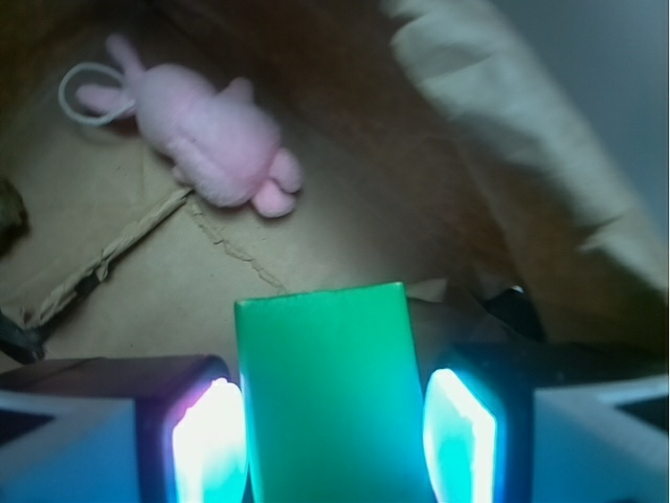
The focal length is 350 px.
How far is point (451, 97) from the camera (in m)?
0.071
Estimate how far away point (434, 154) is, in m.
0.151
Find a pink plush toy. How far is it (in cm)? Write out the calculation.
Pixel: (224, 147)
Edge pixels: (123, 72), (299, 188)
Size in pixels = sqrt((299 - 123)^2 + (188 - 72)^2) = 211 px
Actual size: about 9.2 cm
Distance from the camera = focal length * actual size / size in pixels = 350 * 9.2 / 211 = 15.3 cm
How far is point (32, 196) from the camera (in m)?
0.158
